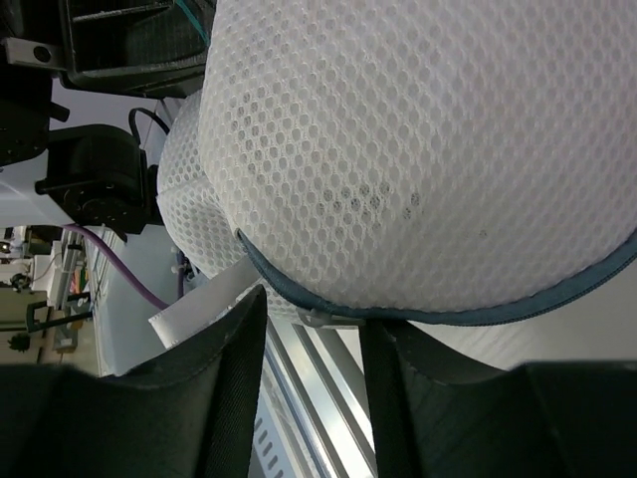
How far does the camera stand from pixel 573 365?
3.5cm

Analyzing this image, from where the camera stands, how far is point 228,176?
0.113 meters

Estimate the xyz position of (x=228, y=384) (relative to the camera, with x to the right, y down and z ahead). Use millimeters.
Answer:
(-18, 29, 79)

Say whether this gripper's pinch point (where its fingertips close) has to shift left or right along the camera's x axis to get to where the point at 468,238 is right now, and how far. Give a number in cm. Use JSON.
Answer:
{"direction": "right", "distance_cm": 4.1}

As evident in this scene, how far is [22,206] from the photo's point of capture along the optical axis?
0.323 metres

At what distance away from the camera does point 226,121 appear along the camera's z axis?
0.370 ft

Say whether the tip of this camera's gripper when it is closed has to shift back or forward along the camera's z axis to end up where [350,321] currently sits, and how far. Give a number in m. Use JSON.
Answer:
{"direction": "back", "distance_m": 0.035}

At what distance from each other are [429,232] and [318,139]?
37 mm

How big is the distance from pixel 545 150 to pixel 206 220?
4.75 inches

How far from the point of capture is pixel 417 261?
0.103m

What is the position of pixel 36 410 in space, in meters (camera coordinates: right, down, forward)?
(-0.024, 0.014, 0.032)

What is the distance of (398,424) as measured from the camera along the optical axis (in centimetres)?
7.4

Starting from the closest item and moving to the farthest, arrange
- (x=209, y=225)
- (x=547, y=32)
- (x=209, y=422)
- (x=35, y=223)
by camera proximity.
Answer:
(x=209, y=422), (x=547, y=32), (x=209, y=225), (x=35, y=223)

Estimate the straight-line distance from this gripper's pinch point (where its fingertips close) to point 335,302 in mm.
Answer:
42

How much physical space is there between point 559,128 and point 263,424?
0.307m

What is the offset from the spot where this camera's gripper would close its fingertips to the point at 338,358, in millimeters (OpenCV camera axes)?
(17, 60, 114)

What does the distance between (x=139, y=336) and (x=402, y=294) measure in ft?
1.960

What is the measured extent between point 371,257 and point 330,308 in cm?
1.9

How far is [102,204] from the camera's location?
337 mm

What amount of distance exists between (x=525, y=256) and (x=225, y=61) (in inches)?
3.94

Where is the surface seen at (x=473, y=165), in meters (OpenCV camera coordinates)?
(0.038, -0.018, 0.094)

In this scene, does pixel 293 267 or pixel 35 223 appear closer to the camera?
pixel 293 267

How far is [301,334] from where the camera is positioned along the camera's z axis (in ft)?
0.975

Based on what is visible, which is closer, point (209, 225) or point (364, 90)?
point (364, 90)

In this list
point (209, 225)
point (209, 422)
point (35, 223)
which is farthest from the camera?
point (35, 223)

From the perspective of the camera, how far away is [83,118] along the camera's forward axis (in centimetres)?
61.7
